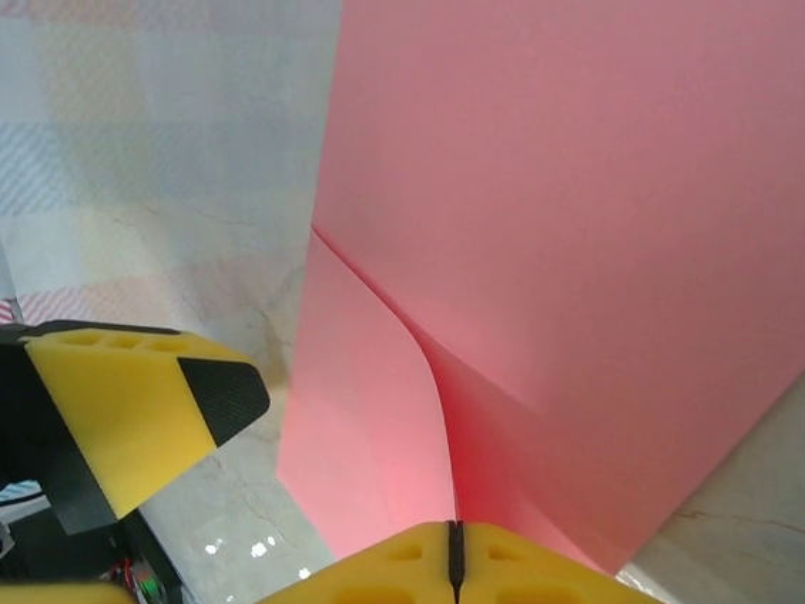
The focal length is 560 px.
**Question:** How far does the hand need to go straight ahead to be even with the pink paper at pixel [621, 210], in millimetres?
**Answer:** 9 millimetres ahead.

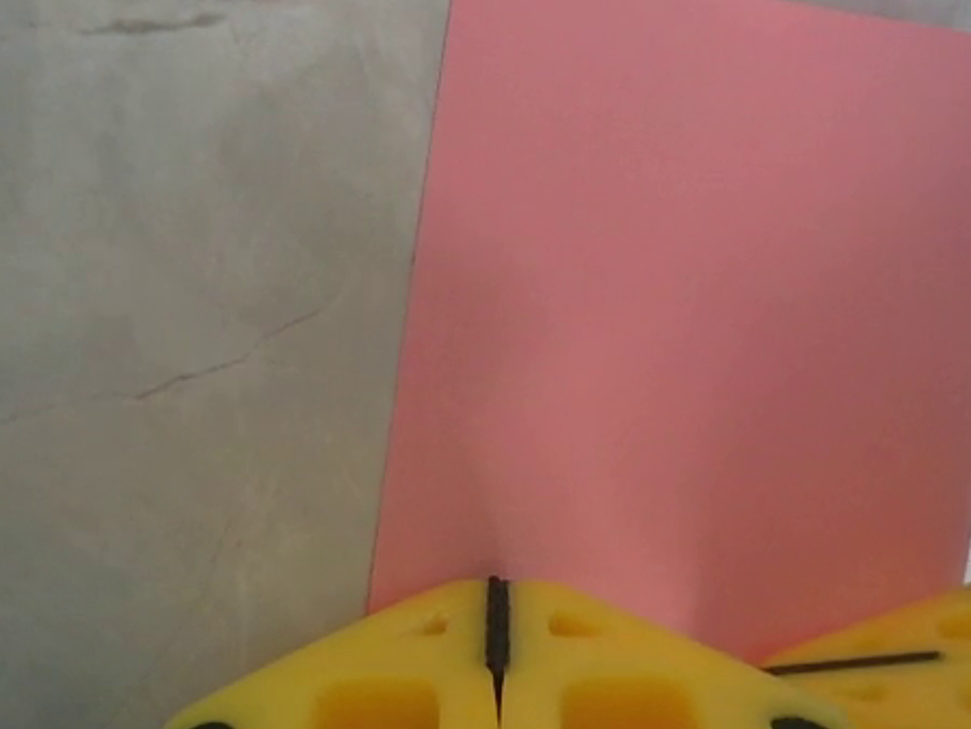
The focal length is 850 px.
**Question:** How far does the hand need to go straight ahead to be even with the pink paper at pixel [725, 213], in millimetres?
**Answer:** 31 millimetres ahead.

